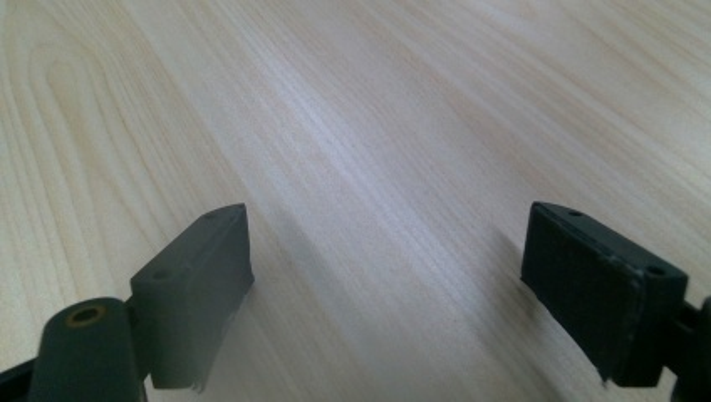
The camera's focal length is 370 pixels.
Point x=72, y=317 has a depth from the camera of 5.8 cm.
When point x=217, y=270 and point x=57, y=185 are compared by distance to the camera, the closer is point x=217, y=270.
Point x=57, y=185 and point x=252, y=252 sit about 7.1 cm from each other.
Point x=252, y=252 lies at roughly 11.2 cm from the camera.
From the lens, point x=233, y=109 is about 13.2 cm away.
